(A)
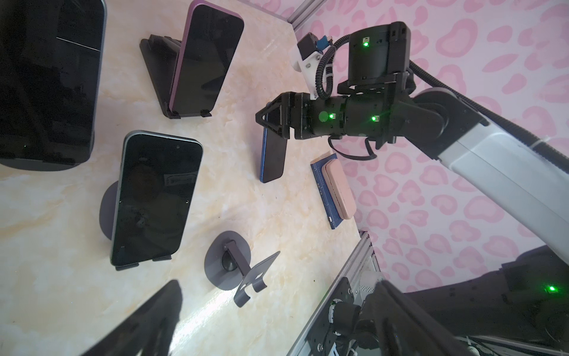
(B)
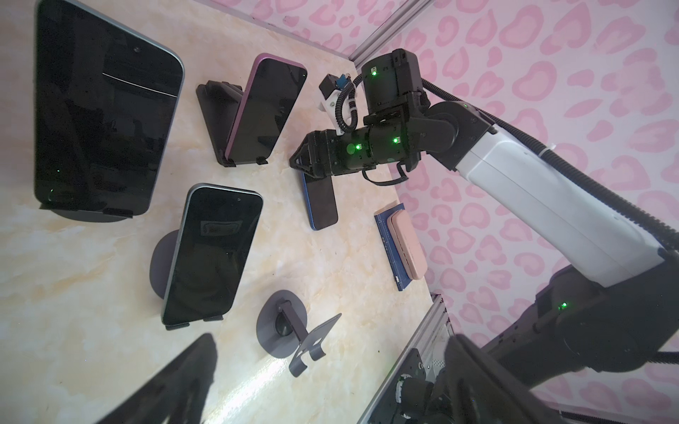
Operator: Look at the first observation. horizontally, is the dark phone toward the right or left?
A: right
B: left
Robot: B
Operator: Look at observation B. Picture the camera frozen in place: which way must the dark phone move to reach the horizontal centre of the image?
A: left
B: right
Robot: B
